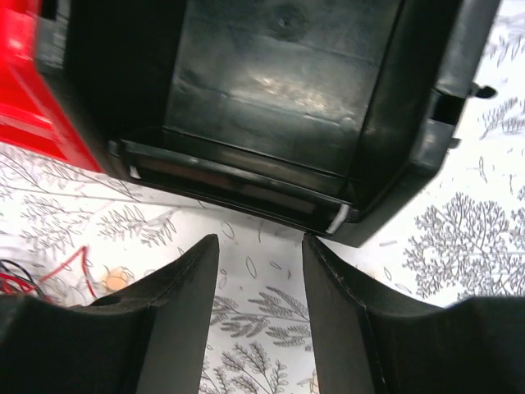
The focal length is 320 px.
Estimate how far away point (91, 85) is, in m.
0.105
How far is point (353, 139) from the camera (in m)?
0.158
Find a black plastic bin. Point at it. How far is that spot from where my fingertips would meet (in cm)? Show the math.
Where the fingertips would meet: pixel (259, 242), depth ≈ 14.9 cm
Black plastic bin: pixel (303, 114), depth ≈ 16.0 cm
Forward = object depth - fingertip depth = 16.0 - 14.9 = 1.1 cm
Right of the fingertips ≈ 2.2 cm
Down from the fingertips ≈ -6.2 cm
Total distance = √(forward² + right² + down²) = √(1.1² + 2.2² + (-6.2)²) = 6.7 cm
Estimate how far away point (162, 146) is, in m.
0.130
